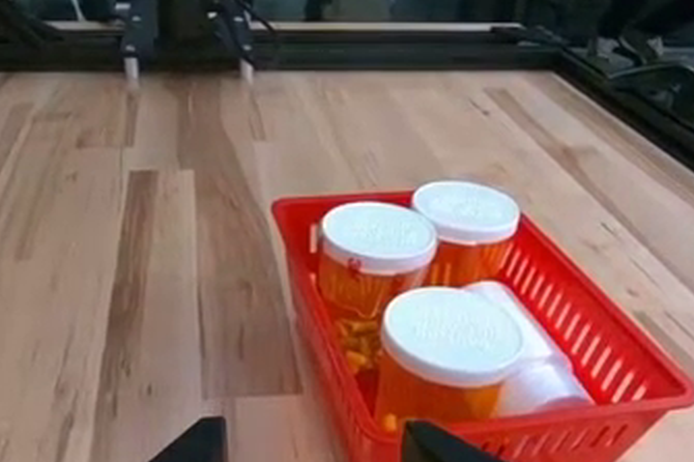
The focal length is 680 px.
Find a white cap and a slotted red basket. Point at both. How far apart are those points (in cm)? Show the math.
White cap: at (452, 338), depth: about 21.5 cm
Slotted red basket: at (564, 444), depth: about 21.6 cm
Gap in the image plane: about 5.0 cm
Depth gap = 21.6 - 21.5 = 0.1 cm
Distance = sqrt(gap in the image plane^2 + depth gap^2) = sqrt(5.0^2 + 0.1^2) = 5.0 cm
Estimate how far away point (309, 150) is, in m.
0.501
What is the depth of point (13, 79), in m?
0.610
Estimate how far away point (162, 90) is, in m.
0.596
